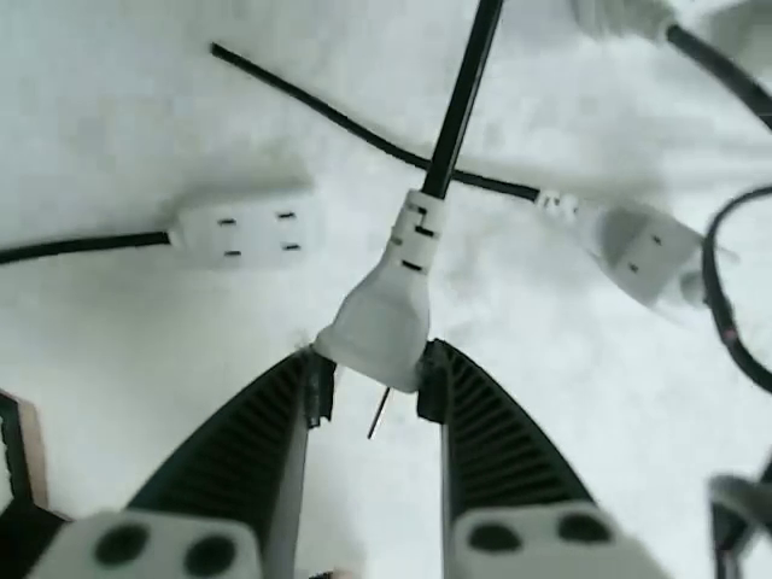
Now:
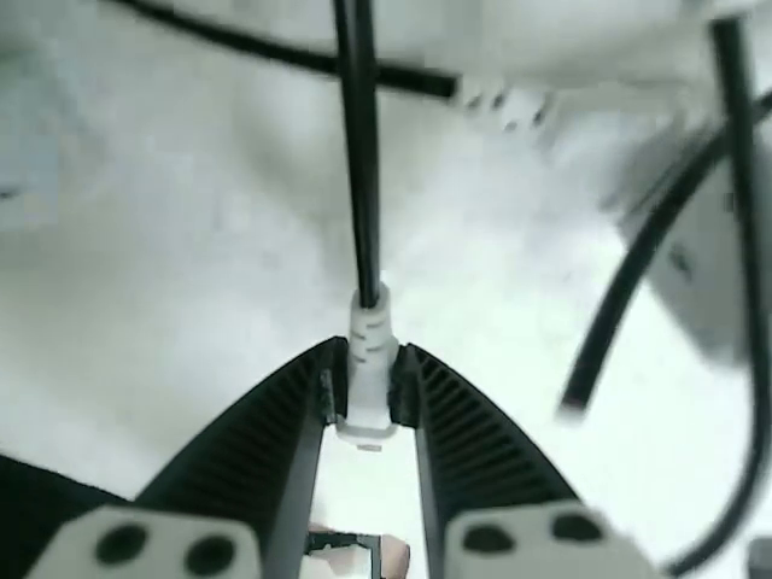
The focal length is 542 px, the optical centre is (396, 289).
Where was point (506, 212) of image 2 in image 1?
[554, 281]
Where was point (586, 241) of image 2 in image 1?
[599, 301]
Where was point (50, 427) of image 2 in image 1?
hidden
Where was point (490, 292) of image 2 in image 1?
[540, 338]
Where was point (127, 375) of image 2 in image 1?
hidden
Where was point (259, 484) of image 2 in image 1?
on the gripper
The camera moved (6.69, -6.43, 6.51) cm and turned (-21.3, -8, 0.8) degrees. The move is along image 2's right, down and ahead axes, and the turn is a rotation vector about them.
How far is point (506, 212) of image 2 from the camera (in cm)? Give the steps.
In image 1: (554, 281)
Lens distortion: small
With the camera's turn undone = (554, 281) rotated by (21.3, 8, -0.8) degrees = (657, 58)
Disparity in y = 58 - 212 = -154 px
Pixels from centre = 58 - 289 = -231 px
Depth = (focal length * move down - pixels from centre * move ahead) / disparity = (542 * (-6.43) - (-231) * 6.51) / (-154) = (-3485.06 - (-1503.81)) / (-154) = -1981.25 / (-154) = 12.9 cm
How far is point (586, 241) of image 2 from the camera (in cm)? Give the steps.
In image 1: (599, 301)
Lens distortion: small
With the camera's turn undone = (599, 301) rotated by (21.3, 8, -0.8) degrees = (708, 80)
Disparity in y = 80 - 241 = -161 px
Pixels from centre = 80 - 289 = -209 px
Depth = (focal length * move down - pixels from centre * move ahead) / disparity = (542 * (-6.43) - (-209) * 6.51) / (-161) = (-3485.06 - (-1360.59)) / (-161) = -2124.47 / (-161) = 13.2 cm
